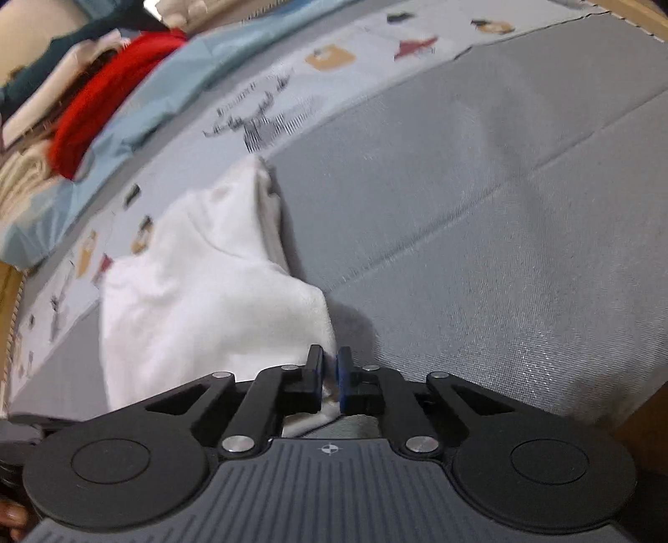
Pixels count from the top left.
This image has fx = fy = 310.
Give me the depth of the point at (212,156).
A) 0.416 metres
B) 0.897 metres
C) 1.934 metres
A
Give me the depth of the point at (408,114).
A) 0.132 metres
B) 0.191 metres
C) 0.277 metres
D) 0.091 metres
C
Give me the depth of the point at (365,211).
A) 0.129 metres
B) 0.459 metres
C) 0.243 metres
C
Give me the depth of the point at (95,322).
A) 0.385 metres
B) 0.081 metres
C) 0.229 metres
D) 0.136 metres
A
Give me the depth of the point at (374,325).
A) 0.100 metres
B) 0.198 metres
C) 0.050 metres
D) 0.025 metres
B
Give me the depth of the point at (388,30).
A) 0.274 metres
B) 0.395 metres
B
